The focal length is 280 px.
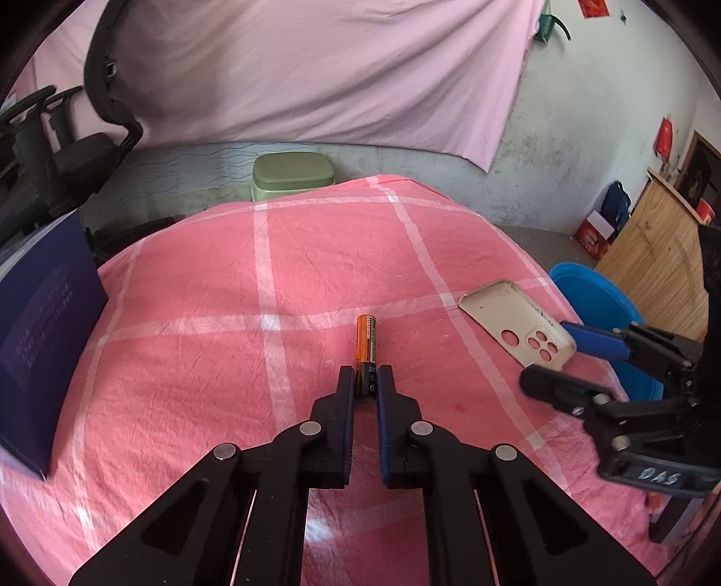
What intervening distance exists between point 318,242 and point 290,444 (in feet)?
0.411

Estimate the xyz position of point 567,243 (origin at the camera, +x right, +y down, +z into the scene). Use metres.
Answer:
(1.405, -0.413, 1.472)

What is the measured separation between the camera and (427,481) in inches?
2.42

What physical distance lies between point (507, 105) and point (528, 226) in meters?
0.899

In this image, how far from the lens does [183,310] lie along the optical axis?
0.389 feet

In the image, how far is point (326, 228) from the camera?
0.176 meters

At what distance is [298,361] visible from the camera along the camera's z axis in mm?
114

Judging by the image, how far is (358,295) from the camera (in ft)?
0.479

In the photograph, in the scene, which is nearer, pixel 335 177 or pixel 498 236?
pixel 498 236

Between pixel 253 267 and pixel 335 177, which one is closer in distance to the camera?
pixel 253 267

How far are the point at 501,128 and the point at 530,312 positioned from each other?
3.259 feet

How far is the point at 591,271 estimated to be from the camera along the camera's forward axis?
0.337 m

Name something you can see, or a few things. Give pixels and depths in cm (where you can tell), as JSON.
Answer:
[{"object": "dark blue box", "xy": [41, 343]}, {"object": "green stool", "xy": [293, 174], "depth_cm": 67.8}]

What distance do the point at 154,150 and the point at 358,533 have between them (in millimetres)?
1055

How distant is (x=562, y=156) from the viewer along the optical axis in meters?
1.030

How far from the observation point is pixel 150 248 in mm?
151

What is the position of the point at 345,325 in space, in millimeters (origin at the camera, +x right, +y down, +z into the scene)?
(-7, 10, 133)

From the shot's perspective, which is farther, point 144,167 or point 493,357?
point 144,167
